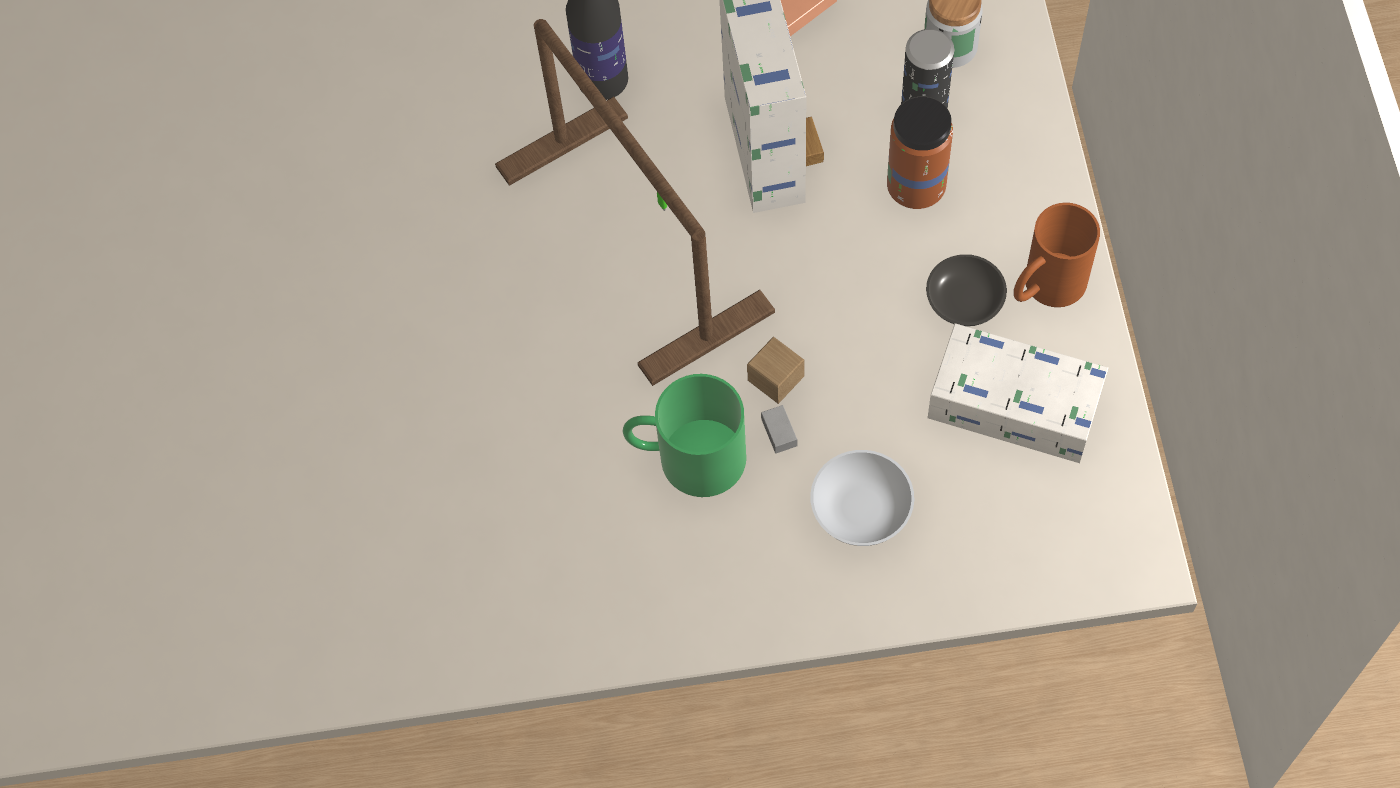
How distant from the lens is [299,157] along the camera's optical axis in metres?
2.487

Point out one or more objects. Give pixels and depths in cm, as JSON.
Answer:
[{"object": "box", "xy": [764, 101], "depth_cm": 223.7}, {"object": "bowl", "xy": [862, 497], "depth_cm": 227.5}]

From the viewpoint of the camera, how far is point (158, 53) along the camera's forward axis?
8.388 ft

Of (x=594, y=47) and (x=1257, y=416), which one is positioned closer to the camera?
(x=594, y=47)

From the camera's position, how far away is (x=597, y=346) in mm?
2368

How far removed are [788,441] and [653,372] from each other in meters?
0.169

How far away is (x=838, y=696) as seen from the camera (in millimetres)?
3085

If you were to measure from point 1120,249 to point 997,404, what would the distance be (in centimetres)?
114.6

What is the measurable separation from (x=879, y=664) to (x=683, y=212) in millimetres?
1138

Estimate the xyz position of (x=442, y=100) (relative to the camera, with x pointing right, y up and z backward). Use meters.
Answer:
(-0.299, 0.341, -2.513)

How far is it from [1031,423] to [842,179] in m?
0.387

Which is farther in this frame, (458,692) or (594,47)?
(594,47)

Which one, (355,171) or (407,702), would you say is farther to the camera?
(355,171)

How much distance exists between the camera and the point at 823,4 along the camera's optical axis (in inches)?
99.62

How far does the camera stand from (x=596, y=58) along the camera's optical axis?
7.961 feet

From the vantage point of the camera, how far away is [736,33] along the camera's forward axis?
227.5 centimetres

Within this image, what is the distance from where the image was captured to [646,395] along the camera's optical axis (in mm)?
2340

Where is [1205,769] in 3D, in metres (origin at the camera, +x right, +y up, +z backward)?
(0.706, -0.525, -3.018)
